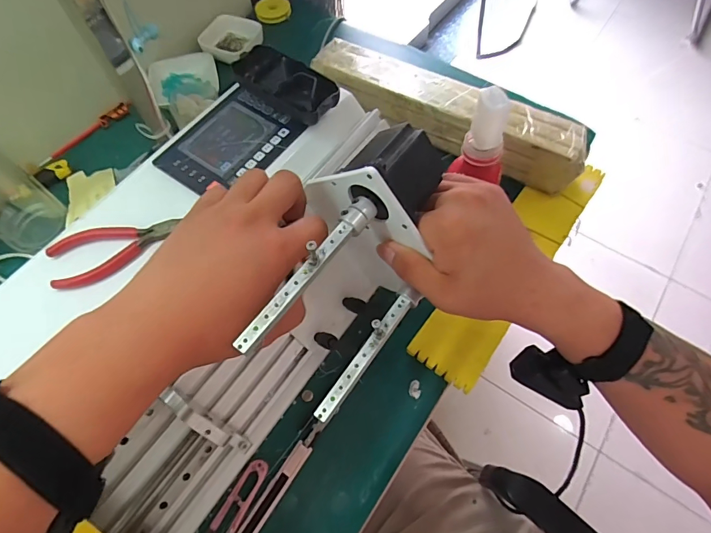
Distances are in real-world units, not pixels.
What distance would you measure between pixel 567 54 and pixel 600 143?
1.409 ft

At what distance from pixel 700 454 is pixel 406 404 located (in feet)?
0.79

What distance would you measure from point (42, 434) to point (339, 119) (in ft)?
1.16

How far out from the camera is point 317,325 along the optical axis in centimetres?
39.9

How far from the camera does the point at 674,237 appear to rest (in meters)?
1.41

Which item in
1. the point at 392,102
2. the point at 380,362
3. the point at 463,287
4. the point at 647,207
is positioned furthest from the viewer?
the point at 647,207

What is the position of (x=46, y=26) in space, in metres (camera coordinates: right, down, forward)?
(-0.375, -0.290, 0.499)

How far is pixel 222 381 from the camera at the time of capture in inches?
13.94

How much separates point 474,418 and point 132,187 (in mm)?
1040

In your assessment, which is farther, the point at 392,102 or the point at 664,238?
the point at 664,238

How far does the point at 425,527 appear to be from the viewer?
1.652 feet

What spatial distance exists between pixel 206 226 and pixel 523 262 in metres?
0.23

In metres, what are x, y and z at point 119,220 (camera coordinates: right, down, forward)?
(-0.206, -0.040, 0.361)

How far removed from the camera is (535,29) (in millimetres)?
1824

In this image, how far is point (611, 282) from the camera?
1453 mm

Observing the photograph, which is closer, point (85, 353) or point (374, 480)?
point (85, 353)

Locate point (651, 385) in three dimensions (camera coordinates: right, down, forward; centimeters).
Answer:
(23.0, 9.2, 32.0)

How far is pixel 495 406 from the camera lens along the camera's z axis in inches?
42.69

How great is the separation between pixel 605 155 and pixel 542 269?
5.440ft

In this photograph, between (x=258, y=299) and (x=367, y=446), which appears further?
(x=367, y=446)

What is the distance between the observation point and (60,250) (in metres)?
0.35

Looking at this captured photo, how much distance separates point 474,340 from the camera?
43.4cm

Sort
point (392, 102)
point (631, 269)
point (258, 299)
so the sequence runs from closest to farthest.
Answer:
point (258, 299)
point (392, 102)
point (631, 269)
